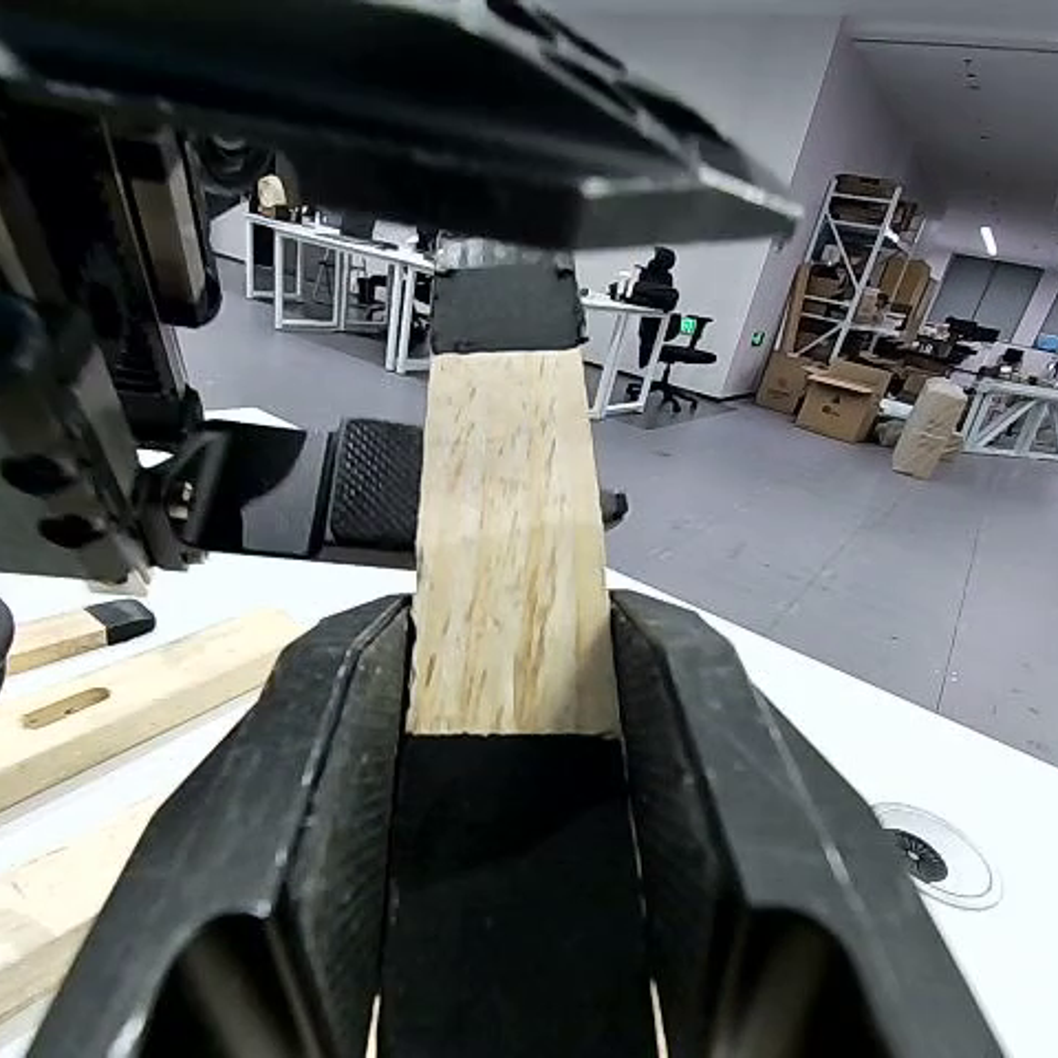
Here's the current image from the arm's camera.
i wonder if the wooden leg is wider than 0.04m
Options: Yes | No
No
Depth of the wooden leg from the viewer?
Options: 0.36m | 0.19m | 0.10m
0.10m
